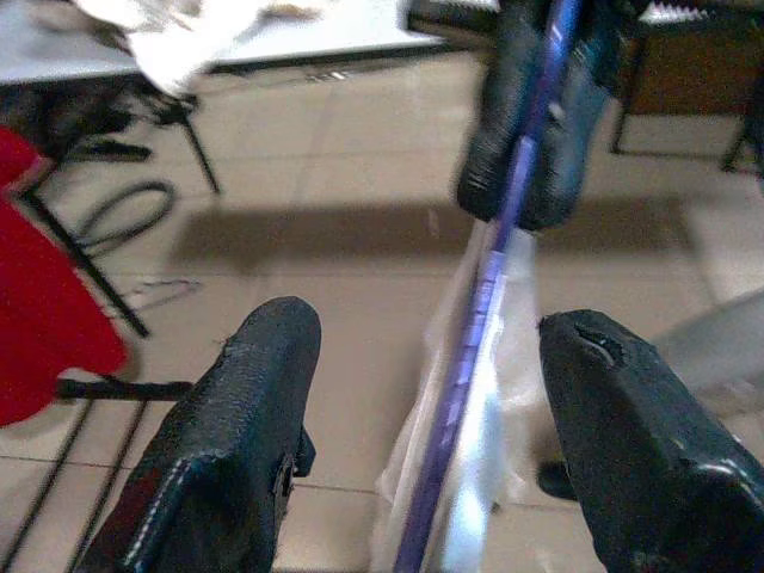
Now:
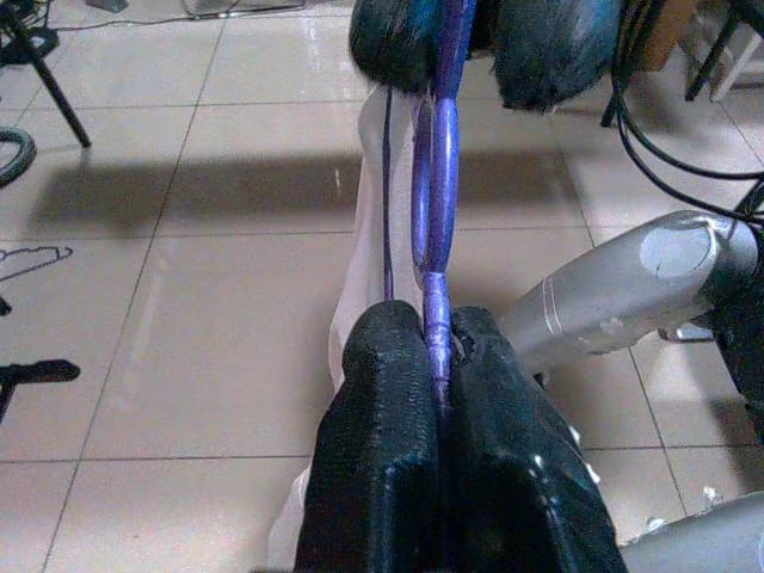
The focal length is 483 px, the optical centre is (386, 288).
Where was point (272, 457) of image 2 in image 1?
[368, 493]
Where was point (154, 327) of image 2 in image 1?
hidden
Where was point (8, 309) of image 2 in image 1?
[147, 333]
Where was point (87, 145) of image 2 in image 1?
[219, 192]
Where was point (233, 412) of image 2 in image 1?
[333, 445]
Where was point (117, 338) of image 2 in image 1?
hidden
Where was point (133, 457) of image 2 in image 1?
hidden
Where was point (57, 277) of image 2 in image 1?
[187, 308]
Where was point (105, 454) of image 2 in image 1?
hidden
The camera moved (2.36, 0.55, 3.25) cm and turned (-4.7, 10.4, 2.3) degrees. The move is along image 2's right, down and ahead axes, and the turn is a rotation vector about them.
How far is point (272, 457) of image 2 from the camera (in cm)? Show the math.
Same point in image 1: (368, 493)
Lens distortion: small
With the camera's turn undone = (368, 493) rotated by (4.7, -10.4, -2.3) degrees = (288, 454)
Shift in x = 288 − 272 = 16 px
Pixels from centre = 288 − 386 = -98 px
Depth = (focal length × move right − pixels from centre × move ahead) ÷ shift = (483 × 2.36 − (-98) × 3.25) ÷ 16 = (1139.88 − (-318.5)) ÷ 16 = 1458.38 ÷ 16 = 91.1 cm
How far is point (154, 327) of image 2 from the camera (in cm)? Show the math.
Same point in image 1: hidden, so can't triangulate
Estimated depth ≈ 104.3 cm
